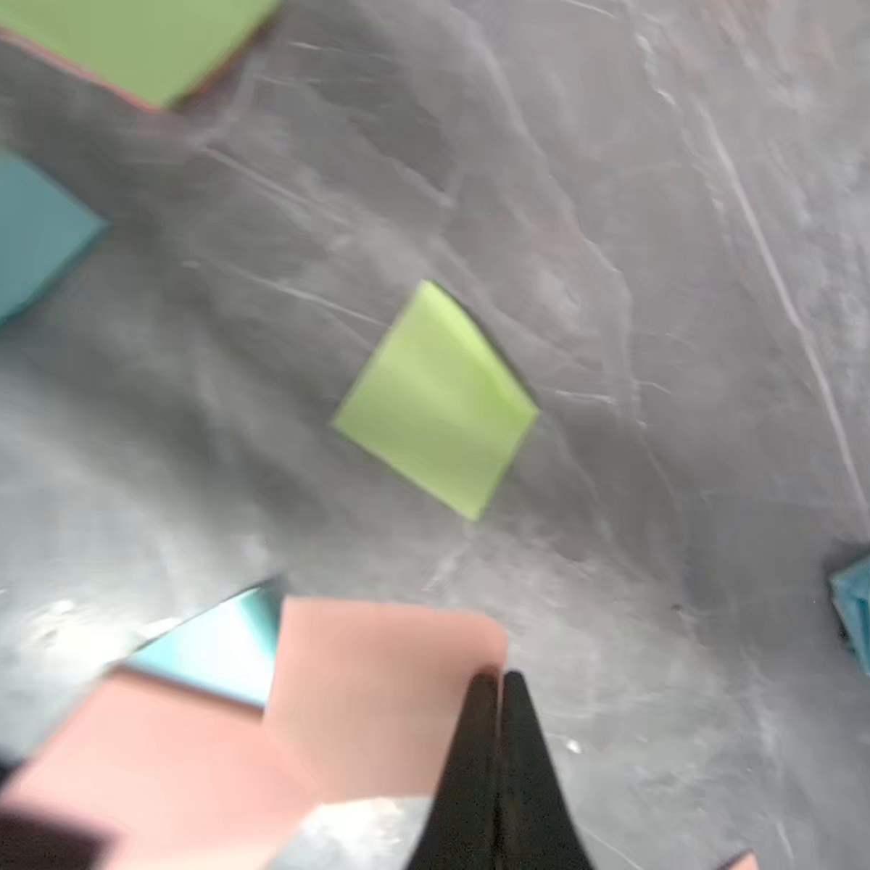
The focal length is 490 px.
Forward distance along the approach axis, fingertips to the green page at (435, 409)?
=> 5.4 inches.
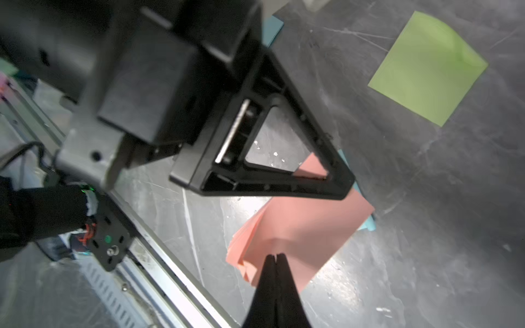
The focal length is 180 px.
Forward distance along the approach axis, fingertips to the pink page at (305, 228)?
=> 0.6 inches.
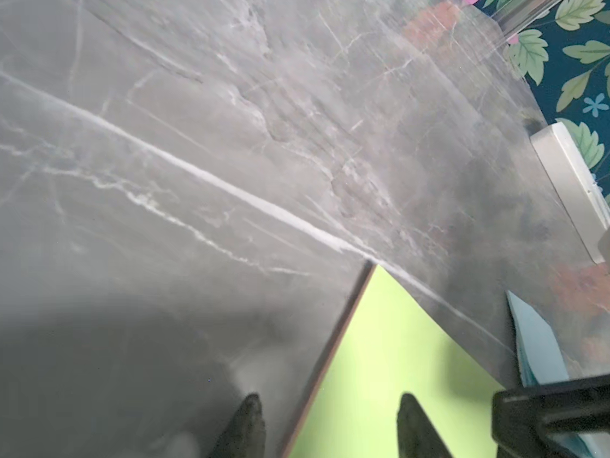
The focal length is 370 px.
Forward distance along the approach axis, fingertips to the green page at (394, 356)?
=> 1.4 inches.
